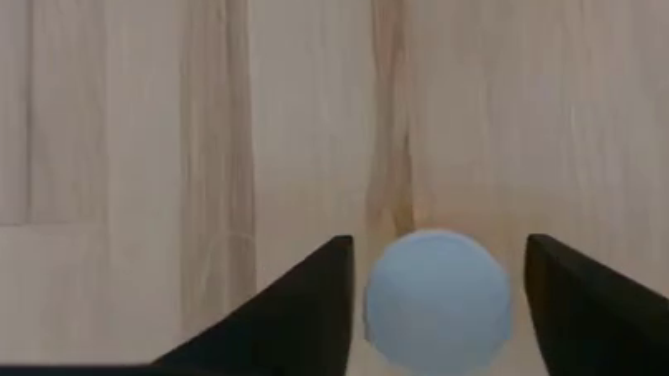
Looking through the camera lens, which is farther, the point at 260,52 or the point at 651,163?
the point at 260,52

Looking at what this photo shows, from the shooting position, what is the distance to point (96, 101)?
174 millimetres

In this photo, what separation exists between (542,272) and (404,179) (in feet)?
0.22

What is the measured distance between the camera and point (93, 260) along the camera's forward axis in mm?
173

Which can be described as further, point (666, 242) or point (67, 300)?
point (67, 300)

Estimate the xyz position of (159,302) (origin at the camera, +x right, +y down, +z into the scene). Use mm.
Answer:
(-52, 34, 169)

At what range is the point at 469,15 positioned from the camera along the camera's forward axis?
154 millimetres

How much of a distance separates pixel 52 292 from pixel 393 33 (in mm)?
131

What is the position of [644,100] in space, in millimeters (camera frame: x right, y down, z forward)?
(89, -25, 144)

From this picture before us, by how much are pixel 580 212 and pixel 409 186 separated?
0.05 meters

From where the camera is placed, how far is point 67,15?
177 millimetres

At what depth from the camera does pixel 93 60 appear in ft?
0.57

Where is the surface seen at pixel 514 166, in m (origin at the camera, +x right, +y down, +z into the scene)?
(0.052, -0.006, 0.151)

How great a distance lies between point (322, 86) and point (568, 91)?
0.07 metres

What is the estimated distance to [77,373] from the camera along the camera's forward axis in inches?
1.49

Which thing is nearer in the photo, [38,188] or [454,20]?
[454,20]

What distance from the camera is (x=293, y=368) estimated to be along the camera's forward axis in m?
0.07

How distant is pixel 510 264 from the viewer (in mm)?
150

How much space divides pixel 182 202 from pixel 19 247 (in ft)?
0.18

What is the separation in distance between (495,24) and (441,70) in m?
0.02

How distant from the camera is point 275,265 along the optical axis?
16.3cm
